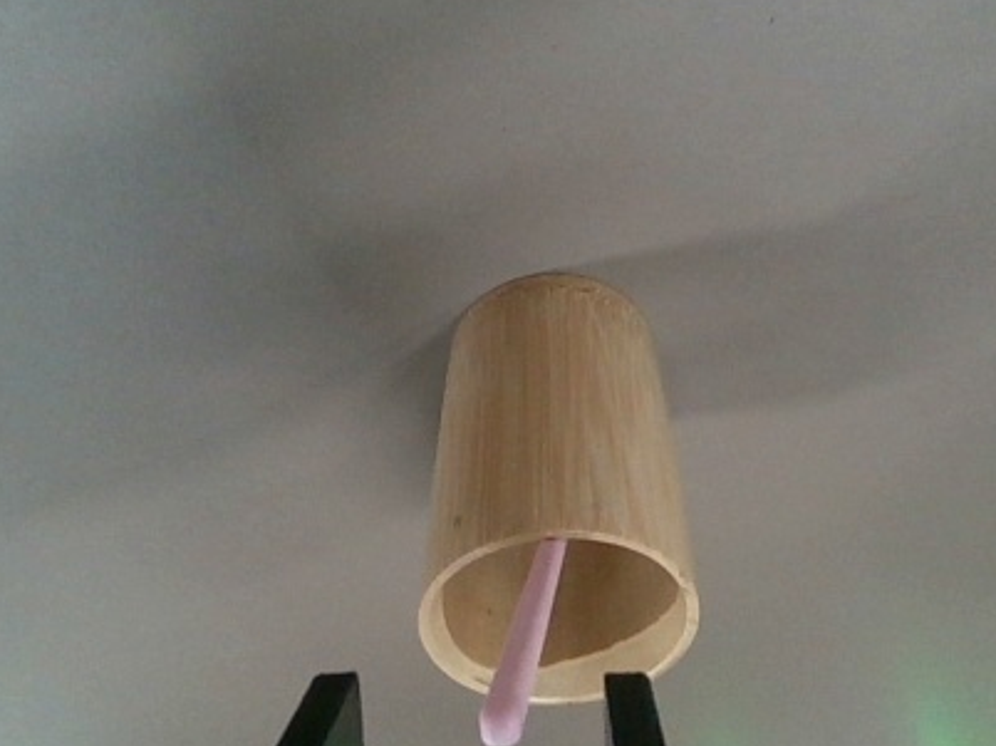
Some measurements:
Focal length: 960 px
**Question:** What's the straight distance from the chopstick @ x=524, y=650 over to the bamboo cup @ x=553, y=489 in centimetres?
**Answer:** 6.1

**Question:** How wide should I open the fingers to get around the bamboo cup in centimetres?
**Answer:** 7.8

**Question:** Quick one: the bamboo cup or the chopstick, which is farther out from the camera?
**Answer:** bamboo cup

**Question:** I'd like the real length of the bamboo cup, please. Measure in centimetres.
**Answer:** 14.8

